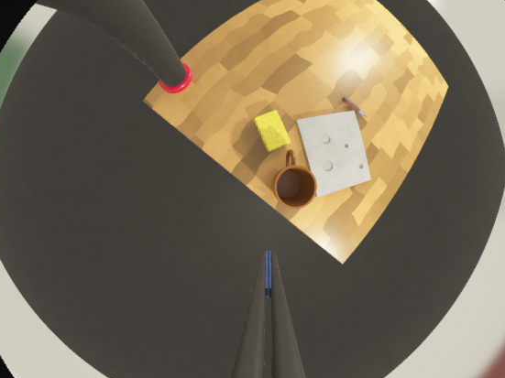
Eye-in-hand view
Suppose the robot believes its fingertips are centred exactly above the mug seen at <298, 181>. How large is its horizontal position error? 10cm
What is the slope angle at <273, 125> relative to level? 0 degrees
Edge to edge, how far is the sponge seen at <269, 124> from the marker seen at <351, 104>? 20cm
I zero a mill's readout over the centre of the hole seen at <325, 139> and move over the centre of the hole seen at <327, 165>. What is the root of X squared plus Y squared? 7cm
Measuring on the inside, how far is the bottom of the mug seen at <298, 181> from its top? 9cm
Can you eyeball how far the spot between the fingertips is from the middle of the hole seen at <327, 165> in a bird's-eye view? 22cm
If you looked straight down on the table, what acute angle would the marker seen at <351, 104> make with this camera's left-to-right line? 28 degrees
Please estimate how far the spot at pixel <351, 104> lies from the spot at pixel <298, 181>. 28cm
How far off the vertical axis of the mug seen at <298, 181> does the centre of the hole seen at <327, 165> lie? 12cm
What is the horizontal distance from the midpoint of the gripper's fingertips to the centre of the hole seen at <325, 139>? 25cm
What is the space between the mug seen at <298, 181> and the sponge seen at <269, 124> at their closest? 2cm
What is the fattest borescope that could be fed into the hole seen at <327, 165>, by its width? 3cm
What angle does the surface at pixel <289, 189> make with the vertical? 90 degrees
